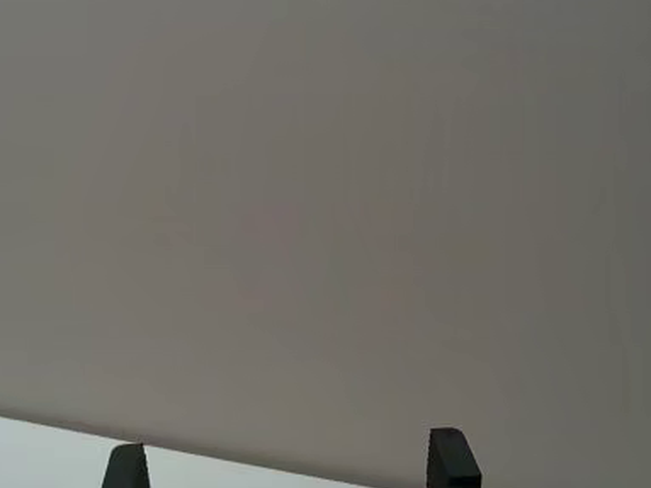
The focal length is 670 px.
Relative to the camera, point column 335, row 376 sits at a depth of 0.419 meters.
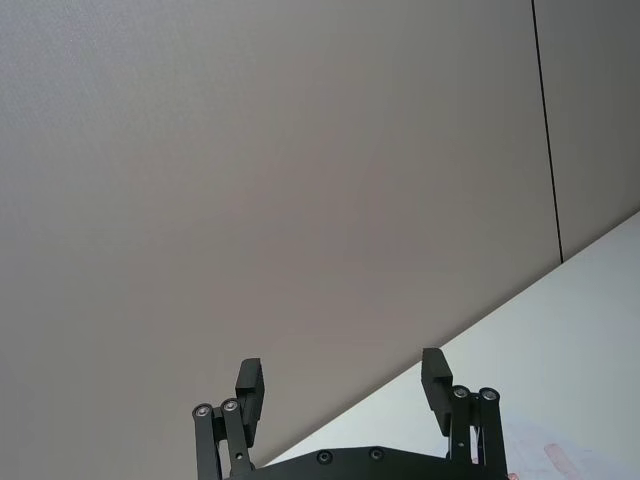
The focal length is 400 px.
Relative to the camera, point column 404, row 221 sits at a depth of 0.436 meters.
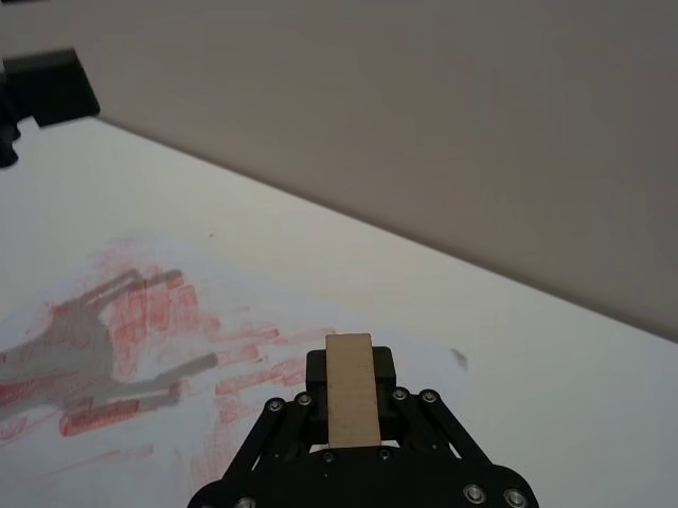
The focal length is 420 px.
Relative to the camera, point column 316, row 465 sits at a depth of 0.107 meters.
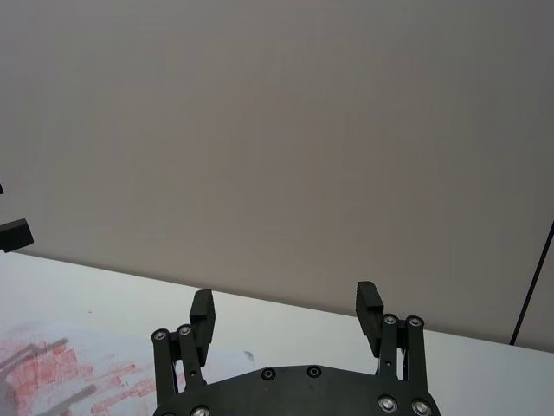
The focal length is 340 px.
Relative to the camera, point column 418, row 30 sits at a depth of 0.305 meters.
